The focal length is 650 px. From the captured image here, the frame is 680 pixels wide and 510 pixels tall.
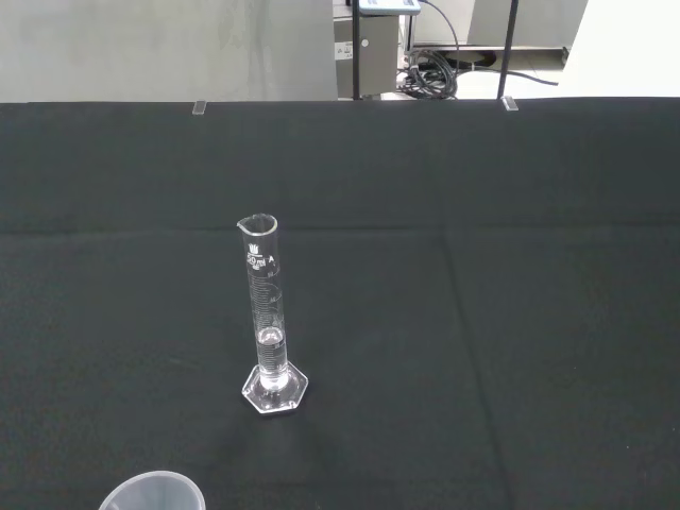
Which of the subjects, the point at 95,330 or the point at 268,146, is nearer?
the point at 95,330

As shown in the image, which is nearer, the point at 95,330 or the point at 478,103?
the point at 95,330

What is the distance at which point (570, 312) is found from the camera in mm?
698

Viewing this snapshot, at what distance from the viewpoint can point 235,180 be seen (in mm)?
885

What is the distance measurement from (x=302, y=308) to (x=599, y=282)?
336 mm

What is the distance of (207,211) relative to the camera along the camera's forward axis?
828mm

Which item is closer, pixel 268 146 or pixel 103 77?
pixel 268 146

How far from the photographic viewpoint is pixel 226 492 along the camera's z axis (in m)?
0.536

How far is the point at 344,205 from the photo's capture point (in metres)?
0.843

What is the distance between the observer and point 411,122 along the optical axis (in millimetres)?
1009

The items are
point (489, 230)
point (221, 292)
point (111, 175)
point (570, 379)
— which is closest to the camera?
point (570, 379)

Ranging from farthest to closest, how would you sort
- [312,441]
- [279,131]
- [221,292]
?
[279,131] > [221,292] > [312,441]

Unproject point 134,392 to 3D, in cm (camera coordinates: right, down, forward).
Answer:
(-19.5, 12.8, 61.2)

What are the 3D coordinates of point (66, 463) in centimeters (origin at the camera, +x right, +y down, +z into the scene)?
(-23.4, 17.6, 55.6)

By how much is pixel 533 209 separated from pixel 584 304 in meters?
0.173

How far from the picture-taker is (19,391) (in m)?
0.614

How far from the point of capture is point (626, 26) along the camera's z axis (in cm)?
133.5

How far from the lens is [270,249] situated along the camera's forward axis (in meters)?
0.492

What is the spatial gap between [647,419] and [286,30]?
151.0 cm

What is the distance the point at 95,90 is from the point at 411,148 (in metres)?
1.181

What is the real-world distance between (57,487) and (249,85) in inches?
59.45

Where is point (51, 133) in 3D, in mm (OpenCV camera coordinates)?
(-432, -183, 972)

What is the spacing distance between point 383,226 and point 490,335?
20.8cm
